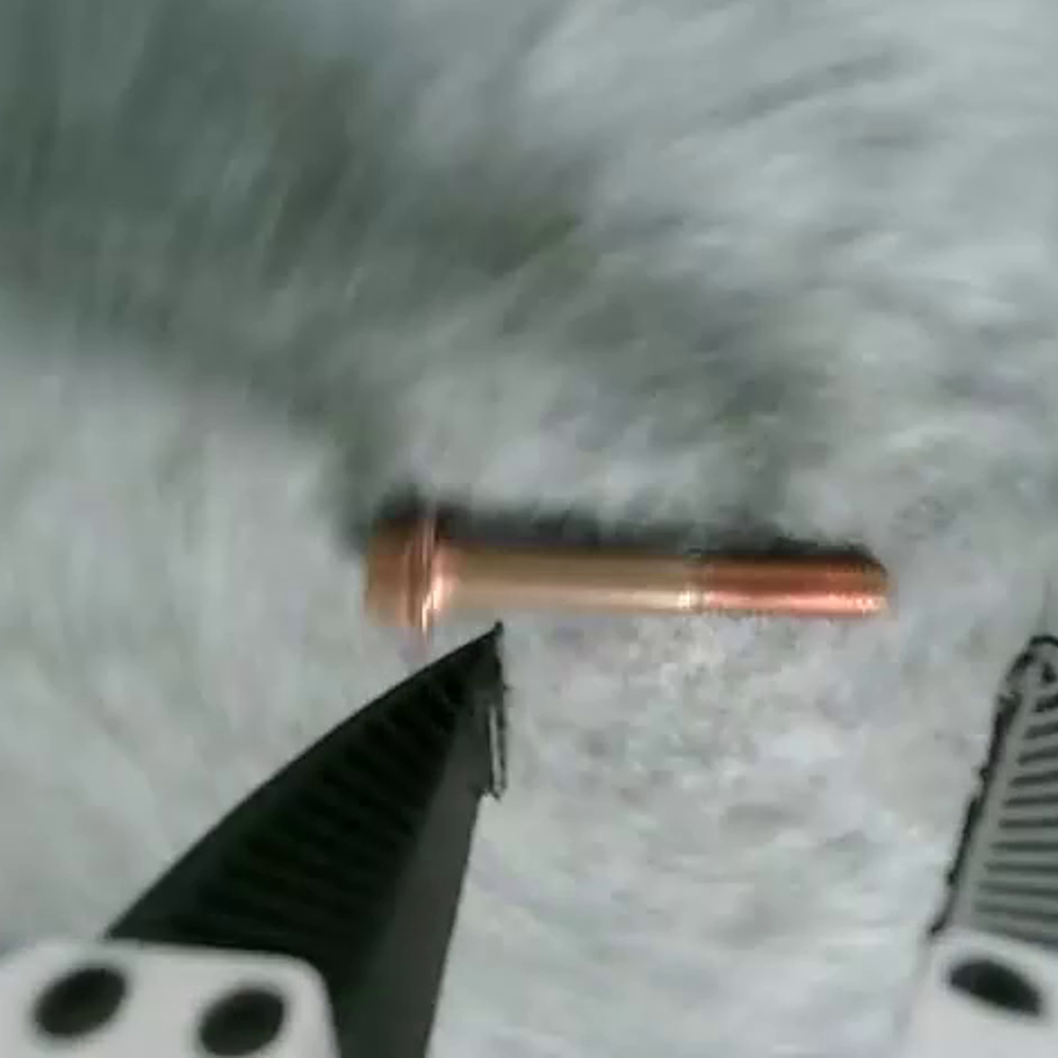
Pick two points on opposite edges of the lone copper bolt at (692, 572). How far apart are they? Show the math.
True span ≈ 7.7 cm
Edge pixels: (369, 572), (883, 572)
Span in pixels = 883 - 369 = 514 px
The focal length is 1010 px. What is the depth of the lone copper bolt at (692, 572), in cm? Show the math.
Distance from the camera = focal length × true span / span in pixels = 1010 × 7.7 / 514 = 15.1 cm
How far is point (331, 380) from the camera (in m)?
0.148
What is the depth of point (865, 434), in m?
0.148
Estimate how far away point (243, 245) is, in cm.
14.2
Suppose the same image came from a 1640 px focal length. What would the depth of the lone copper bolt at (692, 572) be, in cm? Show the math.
Distance from the camera = focal length × true span / span in pixels = 1640 × 7.7 / 514 = 24.6 cm
